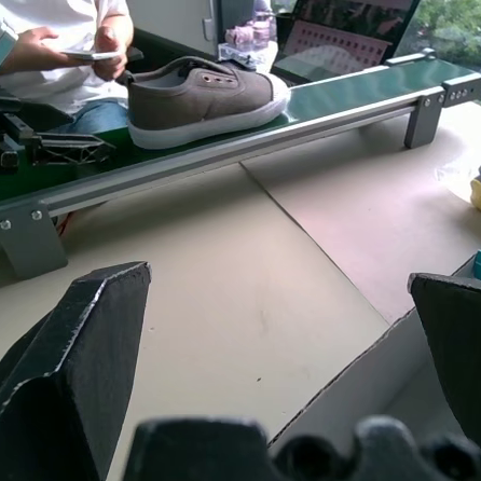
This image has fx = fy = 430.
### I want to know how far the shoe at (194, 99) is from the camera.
14.7 inches.

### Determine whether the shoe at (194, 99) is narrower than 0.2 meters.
Yes.

